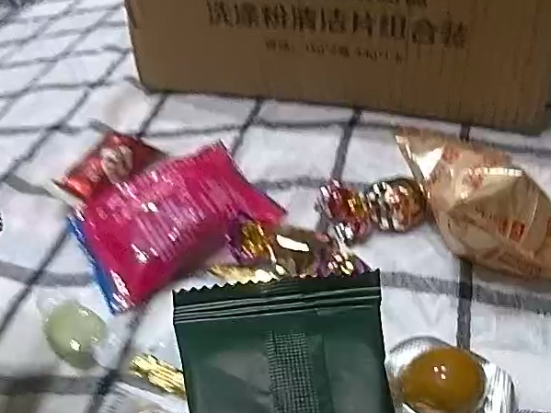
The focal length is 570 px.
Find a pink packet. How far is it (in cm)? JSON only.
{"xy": [150, 229], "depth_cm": 21.3}
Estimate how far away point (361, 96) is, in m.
0.29
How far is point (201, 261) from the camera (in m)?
0.22
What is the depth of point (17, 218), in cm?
24.9
